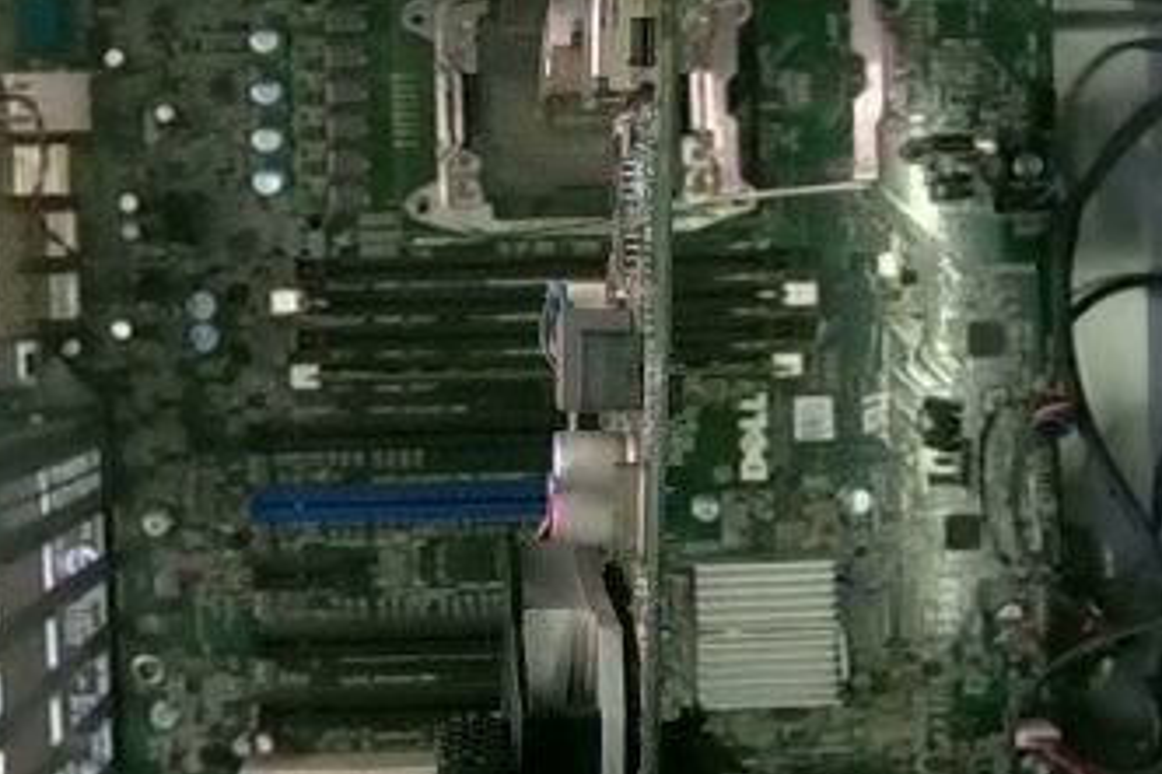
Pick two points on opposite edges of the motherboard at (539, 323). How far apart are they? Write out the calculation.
Actual size ≈ 28.5 cm
Edges: (92, 362), (1040, 280)
Size in the image = sqrt((1040 - 92)^2 + (362 - 280)^2) = 952 px
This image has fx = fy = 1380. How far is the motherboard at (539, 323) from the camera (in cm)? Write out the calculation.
Distance from the camera = focal length * actual size / size in the image = 1380 * 28.5 / 952 = 41.3 cm
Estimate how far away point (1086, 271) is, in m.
0.421
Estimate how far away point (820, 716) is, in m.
0.416
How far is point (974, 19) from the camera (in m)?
0.409
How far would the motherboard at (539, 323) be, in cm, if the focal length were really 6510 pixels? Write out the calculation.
Distance from the camera = focal length * actual size / size in the image = 6510 * 28.5 / 952 = 194.9 cm
